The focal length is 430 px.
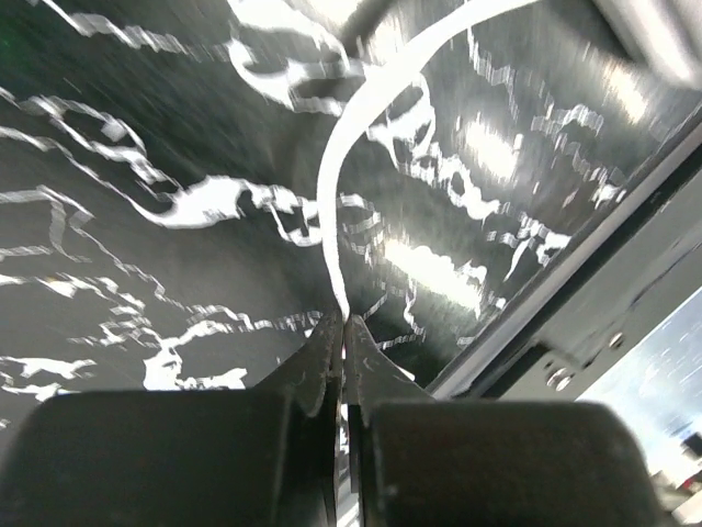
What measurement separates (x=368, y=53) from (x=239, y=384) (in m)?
0.15

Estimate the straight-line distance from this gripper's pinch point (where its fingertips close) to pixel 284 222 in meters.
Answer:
0.04

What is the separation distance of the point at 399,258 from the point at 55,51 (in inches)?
5.46

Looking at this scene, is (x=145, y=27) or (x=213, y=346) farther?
(x=213, y=346)

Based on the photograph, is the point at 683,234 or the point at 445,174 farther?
the point at 683,234

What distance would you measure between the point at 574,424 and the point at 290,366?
2.74 inches

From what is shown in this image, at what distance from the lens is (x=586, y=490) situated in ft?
0.10

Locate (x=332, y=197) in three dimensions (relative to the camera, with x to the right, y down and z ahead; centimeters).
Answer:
(-0.7, -2.7, 16.2)

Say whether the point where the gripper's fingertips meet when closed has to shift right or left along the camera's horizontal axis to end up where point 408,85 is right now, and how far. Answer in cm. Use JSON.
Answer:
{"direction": "right", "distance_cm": 2.1}

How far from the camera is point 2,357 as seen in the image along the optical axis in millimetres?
148

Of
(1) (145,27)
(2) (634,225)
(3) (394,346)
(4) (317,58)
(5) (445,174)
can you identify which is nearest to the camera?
(1) (145,27)

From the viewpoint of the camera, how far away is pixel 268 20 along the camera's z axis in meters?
0.12

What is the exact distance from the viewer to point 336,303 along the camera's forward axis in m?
0.19

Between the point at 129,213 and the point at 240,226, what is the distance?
3.6 centimetres

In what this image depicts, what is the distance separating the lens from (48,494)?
0.097 ft

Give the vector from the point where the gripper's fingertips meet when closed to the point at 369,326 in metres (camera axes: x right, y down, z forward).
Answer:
(0.010, 0.010, 0.062)

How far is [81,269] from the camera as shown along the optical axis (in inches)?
5.57

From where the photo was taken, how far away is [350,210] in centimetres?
16.9

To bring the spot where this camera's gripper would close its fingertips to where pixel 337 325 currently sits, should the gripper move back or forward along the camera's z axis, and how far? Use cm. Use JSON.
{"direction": "back", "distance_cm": 1.9}

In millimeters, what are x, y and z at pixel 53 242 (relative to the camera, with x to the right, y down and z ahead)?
(-94, -8, 133)

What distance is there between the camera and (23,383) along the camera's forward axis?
157mm

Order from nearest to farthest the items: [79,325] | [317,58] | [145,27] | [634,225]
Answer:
1. [145,27]
2. [317,58]
3. [79,325]
4. [634,225]

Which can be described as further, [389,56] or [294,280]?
[294,280]

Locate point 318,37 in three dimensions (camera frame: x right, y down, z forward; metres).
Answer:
(-0.010, -0.070, 0.129)

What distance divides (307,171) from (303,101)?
0.080 ft

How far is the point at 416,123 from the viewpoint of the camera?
158 mm
